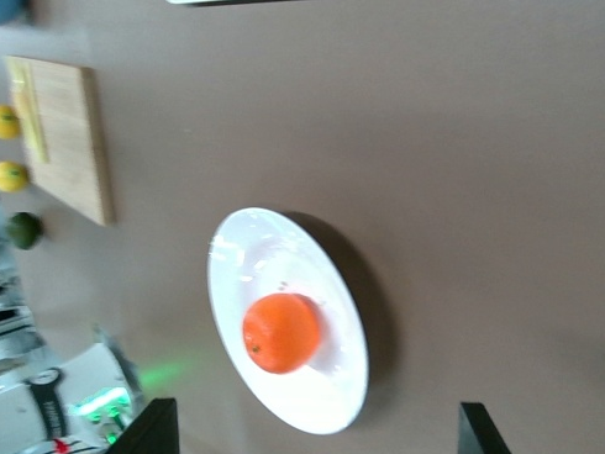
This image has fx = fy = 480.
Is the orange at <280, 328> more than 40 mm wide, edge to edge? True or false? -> true
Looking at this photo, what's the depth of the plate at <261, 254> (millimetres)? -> 480 mm.
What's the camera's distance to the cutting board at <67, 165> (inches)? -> Looks like 31.0 in.
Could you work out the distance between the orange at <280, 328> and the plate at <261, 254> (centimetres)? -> Approximately 9.0 cm.
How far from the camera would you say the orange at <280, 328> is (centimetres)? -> It's about 42.3 cm away.
